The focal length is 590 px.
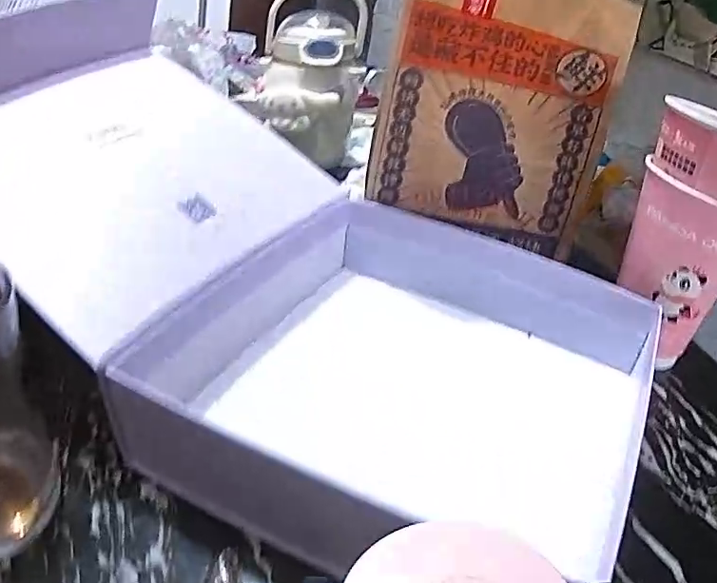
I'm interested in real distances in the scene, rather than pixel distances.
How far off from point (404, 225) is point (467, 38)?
5.27 inches

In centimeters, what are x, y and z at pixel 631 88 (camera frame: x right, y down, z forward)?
(108.9, -92.3, 219.4)

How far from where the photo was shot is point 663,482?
27.8 centimetres

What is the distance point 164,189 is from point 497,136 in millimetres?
213

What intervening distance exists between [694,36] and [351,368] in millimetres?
2502

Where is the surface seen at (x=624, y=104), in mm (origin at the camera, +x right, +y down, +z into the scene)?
(1064, -854, 2222)

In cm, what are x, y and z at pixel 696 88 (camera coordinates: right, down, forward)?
(126.9, -89.6, 196.6)

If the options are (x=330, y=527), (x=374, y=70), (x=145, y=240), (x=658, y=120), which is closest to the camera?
(x=330, y=527)

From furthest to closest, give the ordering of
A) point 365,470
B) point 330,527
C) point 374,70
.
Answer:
point 374,70 → point 365,470 → point 330,527

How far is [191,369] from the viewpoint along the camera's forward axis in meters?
0.297

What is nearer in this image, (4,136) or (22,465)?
(22,465)

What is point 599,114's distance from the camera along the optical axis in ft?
1.184

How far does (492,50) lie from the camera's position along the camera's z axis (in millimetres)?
350

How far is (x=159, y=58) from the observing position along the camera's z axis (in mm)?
422

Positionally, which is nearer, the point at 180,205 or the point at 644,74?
the point at 180,205

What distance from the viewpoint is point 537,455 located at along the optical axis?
28.5 centimetres

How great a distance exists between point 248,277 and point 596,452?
0.705 feet

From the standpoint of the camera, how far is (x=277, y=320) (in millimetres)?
366

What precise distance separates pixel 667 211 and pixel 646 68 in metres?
2.274

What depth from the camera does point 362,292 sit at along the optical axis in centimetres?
40.5

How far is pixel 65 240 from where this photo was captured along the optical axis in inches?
10.75

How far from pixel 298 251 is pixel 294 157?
0.267 ft

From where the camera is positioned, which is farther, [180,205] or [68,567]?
[180,205]
